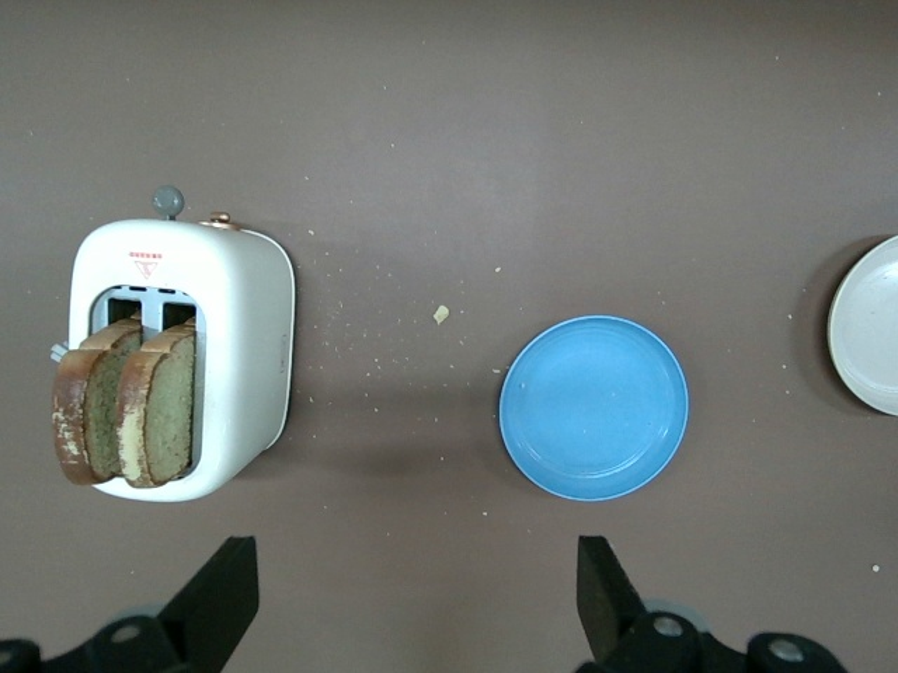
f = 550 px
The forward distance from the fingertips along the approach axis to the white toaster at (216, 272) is 24.9 centimetres.
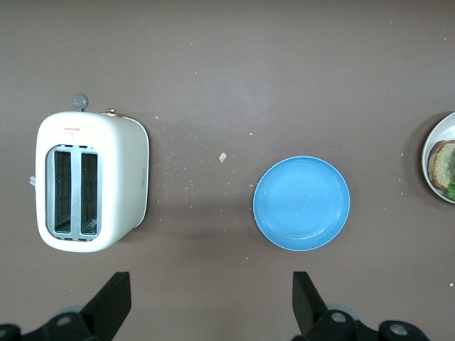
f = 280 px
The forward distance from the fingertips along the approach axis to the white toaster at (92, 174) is 28.3 centimetres.
